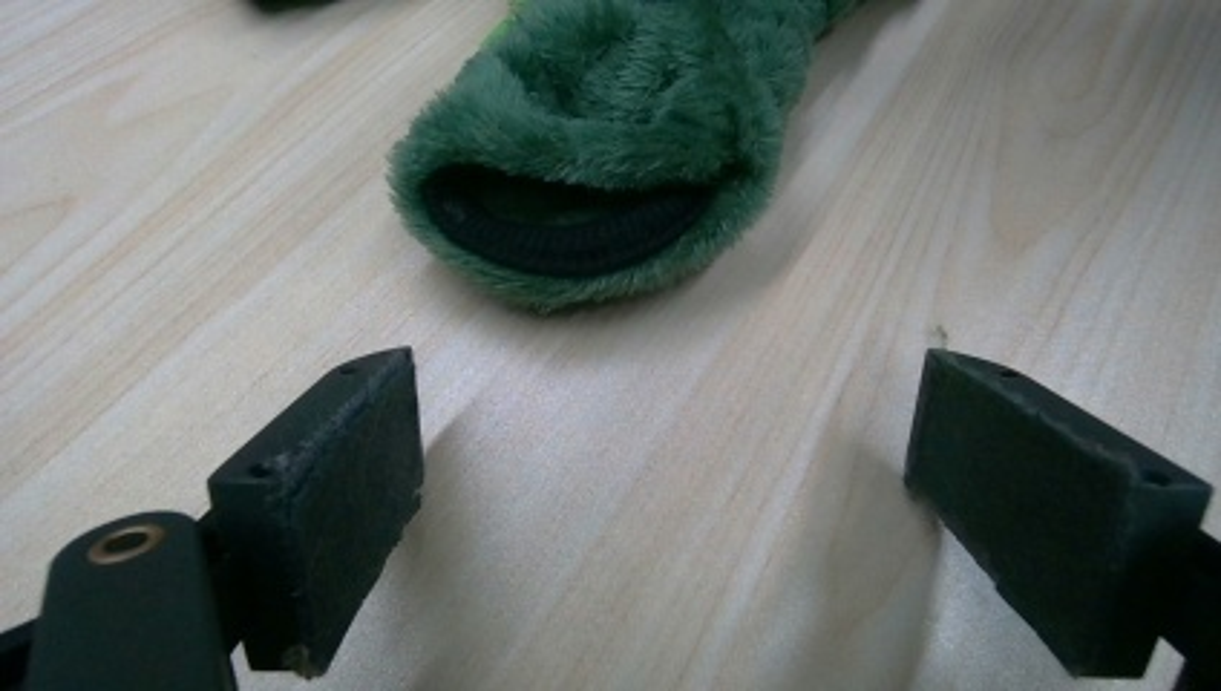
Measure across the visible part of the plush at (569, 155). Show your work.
True size: about 6.6 cm
Endpoints: (390, 155), (778, 155)
Apparent size = 778 - 390 = 388 px
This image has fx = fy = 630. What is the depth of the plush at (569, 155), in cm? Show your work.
Distance = focal length * true size / apparent size = 630 * 6.6 / 388 = 10.7 cm
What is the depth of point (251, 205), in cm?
13.0
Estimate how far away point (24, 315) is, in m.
0.117
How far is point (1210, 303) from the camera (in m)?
0.119
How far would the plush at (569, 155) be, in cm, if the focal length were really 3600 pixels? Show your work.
Distance = focal length * true size / apparent size = 3600 * 6.6 / 388 = 61.2 cm
